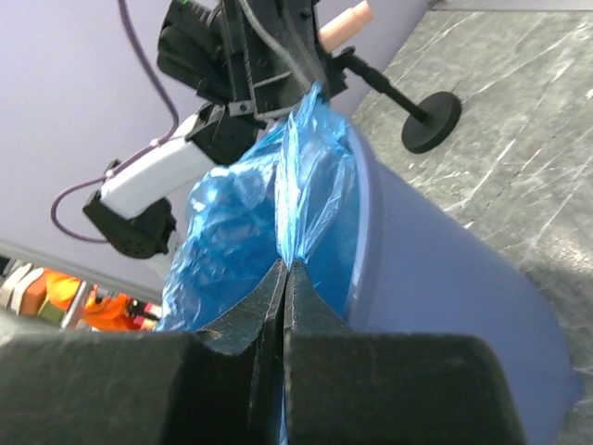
Query: Tell me how far into the scene the surface at (151, 282) sits, measured from the camera. (in centimetres) A rough figure will do.
Result: 92 cm
Query: How far away does the surface at (347, 57) sit from the point where this was shot, in centimetres? A rough figure will do.
Result: 52 cm
Query: I need to know which of the surface at (422, 46) and the surface at (262, 71) is farther from the camera.
Result: the surface at (422, 46)
Query: Find the distance between the surface at (18, 42) and the surface at (151, 282). (in centimetres) A rough figure will do.
Result: 56 cm
Query: How far is the surface at (190, 31) from where the picture was taken, in centimetres? A rough figure will do.
Result: 32 cm
Query: i need the depth for the surface at (138, 96)
(in centimetres) A rough figure will do.
Result: 74 cm
Query: what is distance of the surface at (18, 42) to the camera
(in centimetres) A rough figure will do.
Result: 65 cm
